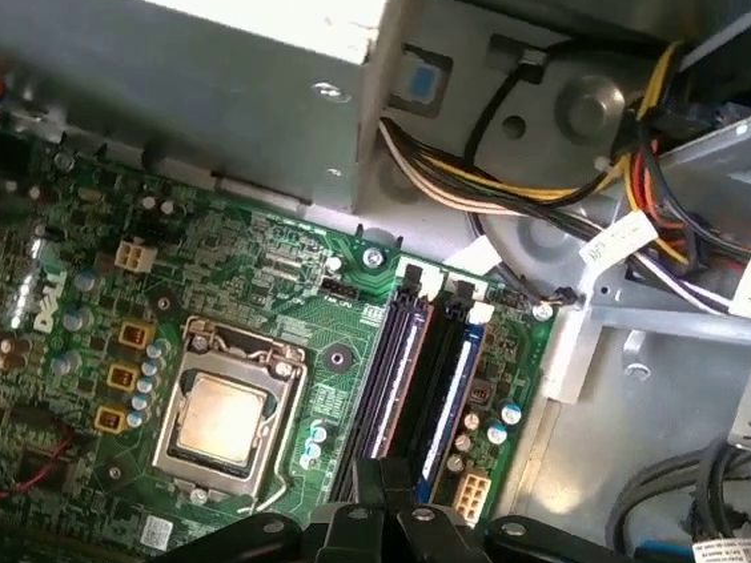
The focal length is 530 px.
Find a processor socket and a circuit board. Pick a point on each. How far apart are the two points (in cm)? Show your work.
Processor socket: pixel (232, 410), depth ~ 21.3 cm
Circuit board: pixel (77, 317), depth ~ 21.0 cm
Difference in the image plane ~ 7.2 cm
Depth difference = 21.3 - 21.0 = 0.3 cm
Total distance = sqrt(difference in the image plane**2 + depth difference**2) = sqrt(7.2**2 + 0.3**2) = 7.2 cm
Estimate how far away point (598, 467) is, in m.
0.236
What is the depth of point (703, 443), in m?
0.234
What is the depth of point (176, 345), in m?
0.217
